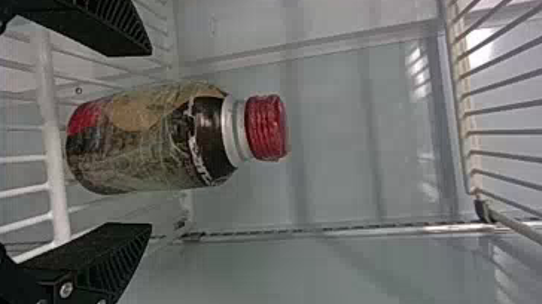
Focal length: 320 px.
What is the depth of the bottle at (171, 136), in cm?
18.8
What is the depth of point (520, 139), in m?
0.297
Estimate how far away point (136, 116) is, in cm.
18.0
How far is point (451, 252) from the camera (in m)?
0.228
